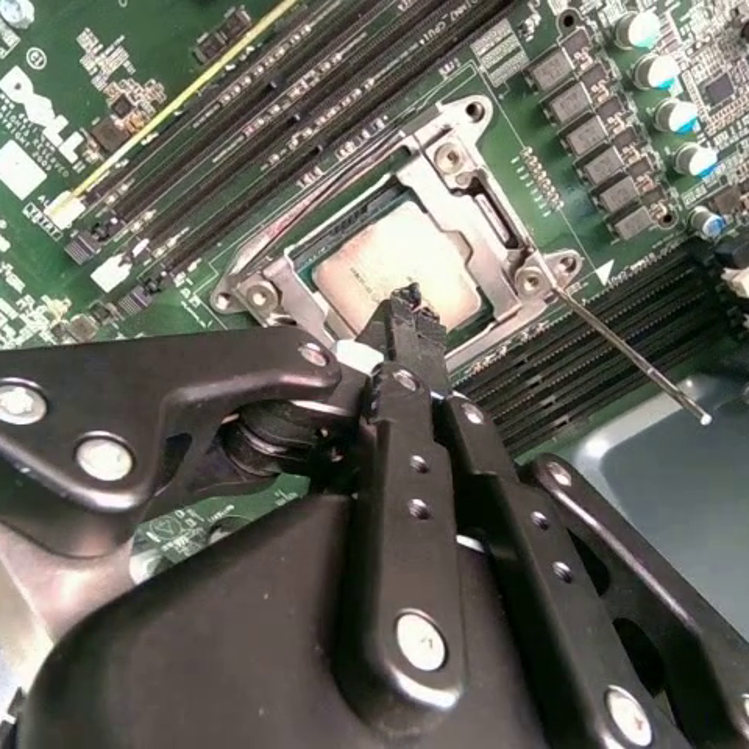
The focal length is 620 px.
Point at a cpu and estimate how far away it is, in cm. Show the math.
Pixel: (390, 266)
Edge pixels: (348, 323), (460, 241)
Size in the image = sqrt((460 - 348)^2 + (323 - 241)^2) = 139 px
True size ≈ 4.2 cm
Depth = focal length * true size / size in the image = 620 * 4.2 / 139 = 18.7 cm
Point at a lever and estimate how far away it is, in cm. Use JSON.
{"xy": [640, 359], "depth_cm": 15.3}
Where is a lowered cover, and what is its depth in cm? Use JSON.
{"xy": [479, 186], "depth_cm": 18.3}
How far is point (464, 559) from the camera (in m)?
0.091
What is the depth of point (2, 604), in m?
0.065
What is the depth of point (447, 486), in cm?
9.3
